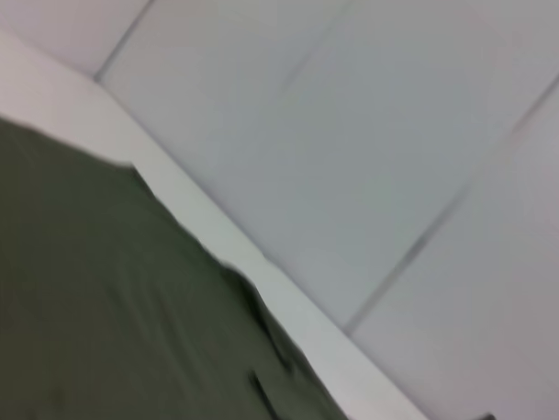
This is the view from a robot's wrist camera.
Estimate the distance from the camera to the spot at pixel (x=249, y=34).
Maybe 1.123m.
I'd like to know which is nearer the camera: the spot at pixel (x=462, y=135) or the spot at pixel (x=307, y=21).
The spot at pixel (x=462, y=135).
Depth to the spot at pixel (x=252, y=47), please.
That's 1.115m.
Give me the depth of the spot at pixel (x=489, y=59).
The camera is 0.921m from the spot at pixel (x=489, y=59).
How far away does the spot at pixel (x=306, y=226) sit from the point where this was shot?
Close to 1.003m.
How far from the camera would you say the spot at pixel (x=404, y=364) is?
Estimated at 0.895m.
